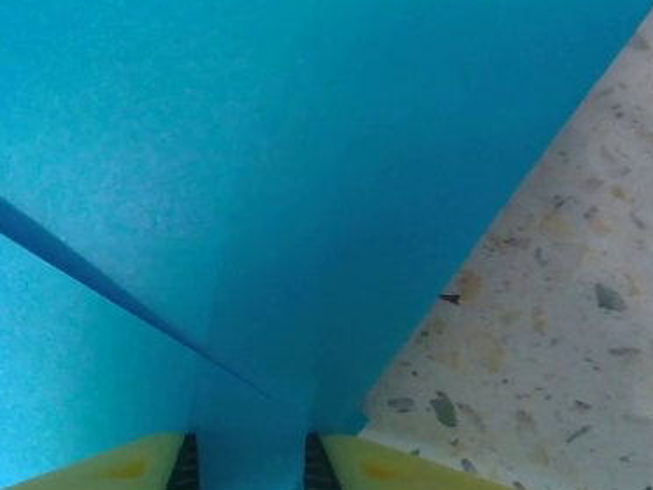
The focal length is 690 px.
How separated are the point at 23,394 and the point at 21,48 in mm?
48

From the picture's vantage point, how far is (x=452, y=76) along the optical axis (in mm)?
82

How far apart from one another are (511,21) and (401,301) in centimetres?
3.6

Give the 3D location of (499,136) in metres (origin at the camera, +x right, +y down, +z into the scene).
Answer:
(0.020, -0.013, 0.084)

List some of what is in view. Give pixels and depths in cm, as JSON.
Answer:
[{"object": "paper", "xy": [206, 48], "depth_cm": 8.3}]

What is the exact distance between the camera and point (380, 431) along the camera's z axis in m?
0.103

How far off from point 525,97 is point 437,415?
46 mm

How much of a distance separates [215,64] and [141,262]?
0.090 ft

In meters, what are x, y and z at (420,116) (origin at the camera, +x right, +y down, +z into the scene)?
(0.011, -0.015, 0.083)

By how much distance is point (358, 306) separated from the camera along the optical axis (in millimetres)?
89

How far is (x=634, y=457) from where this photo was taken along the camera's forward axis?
0.318 feet

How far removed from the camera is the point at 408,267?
87mm

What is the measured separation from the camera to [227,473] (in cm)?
9.6

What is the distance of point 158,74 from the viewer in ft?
0.276

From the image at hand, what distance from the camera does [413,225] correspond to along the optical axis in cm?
8.6
